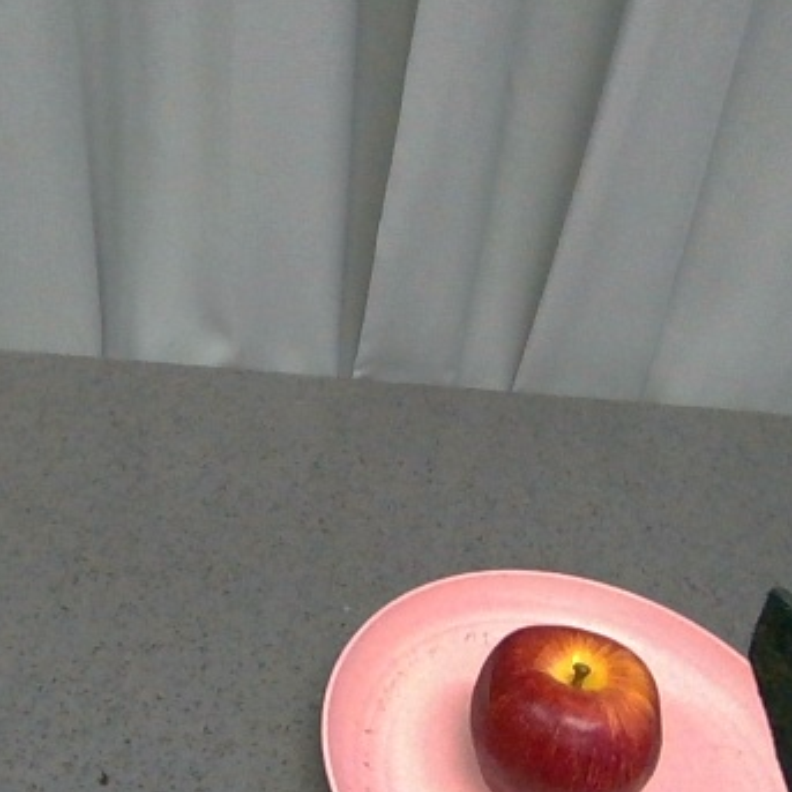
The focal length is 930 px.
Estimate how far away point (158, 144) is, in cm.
64.1
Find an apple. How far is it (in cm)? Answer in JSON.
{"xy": [566, 705], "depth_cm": 36.1}
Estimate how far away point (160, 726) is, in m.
0.43
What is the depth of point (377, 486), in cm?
60.8
